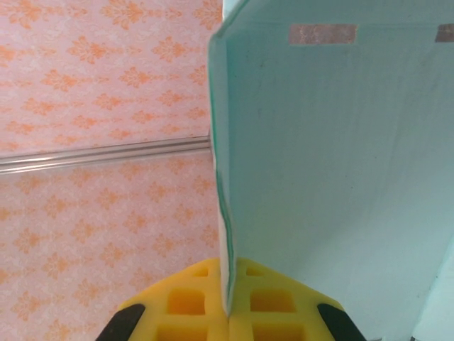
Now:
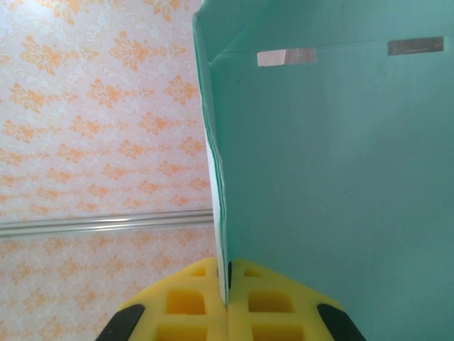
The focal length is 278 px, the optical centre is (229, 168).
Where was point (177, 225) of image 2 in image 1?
[120, 159]
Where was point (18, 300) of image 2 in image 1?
out of view
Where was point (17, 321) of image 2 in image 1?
out of view
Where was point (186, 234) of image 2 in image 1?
[131, 168]
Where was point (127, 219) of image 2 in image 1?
[60, 157]
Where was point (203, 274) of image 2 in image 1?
on the gripper
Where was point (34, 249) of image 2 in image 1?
out of view
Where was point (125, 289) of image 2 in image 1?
[72, 228]
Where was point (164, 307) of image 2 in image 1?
on the gripper
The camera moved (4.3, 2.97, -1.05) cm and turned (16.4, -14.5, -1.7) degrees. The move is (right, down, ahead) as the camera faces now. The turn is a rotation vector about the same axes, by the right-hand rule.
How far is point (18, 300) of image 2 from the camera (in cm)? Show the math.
Match in image 1: out of view, so can't triangulate
Estimated depth ≈ 68.2 cm
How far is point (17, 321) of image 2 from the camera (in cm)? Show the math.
Match in image 1: out of view, so can't triangulate
Estimated depth ≈ 65.5 cm
